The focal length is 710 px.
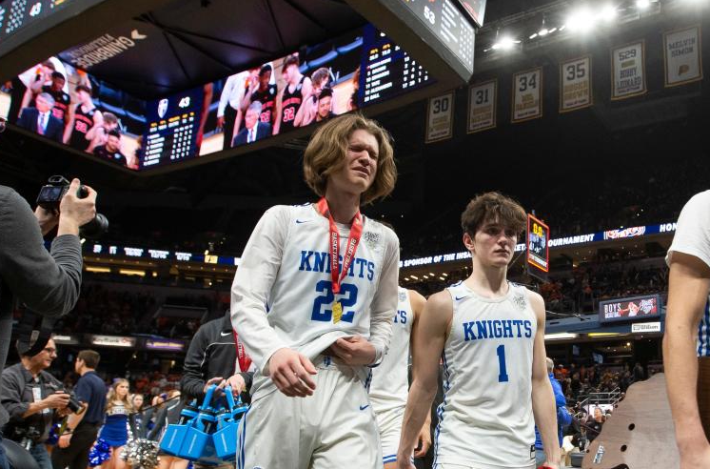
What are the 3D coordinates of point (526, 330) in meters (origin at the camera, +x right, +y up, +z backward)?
(0.88, -0.49, -3.56)

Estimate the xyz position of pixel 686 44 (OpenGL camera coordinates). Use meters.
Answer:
(7.66, 4.40, -15.55)

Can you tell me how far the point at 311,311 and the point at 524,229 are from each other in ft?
5.69

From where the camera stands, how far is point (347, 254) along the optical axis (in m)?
2.73

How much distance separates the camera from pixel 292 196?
34041mm

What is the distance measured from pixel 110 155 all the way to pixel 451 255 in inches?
906

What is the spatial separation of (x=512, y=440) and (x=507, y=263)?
0.95 meters

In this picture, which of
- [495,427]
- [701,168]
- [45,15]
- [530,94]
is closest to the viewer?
[495,427]

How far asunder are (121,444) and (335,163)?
32.6 ft

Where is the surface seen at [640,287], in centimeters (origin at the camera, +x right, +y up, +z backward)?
(1159, -216, -2775)

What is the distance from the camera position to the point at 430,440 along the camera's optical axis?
5.29m

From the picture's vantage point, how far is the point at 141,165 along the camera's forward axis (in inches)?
382

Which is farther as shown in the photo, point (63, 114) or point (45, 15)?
point (63, 114)

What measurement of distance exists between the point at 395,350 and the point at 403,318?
0.72 ft

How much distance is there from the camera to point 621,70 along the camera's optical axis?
16643mm

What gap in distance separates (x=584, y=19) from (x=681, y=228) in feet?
54.1

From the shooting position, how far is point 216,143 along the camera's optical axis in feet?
29.2

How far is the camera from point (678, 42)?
618 inches

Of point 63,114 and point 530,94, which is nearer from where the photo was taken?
point 63,114

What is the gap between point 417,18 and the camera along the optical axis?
5576mm

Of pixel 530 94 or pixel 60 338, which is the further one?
pixel 60 338

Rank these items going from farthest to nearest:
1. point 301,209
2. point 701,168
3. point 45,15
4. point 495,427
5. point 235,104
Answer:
point 701,168 → point 235,104 → point 45,15 → point 495,427 → point 301,209

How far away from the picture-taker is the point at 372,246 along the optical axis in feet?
9.33
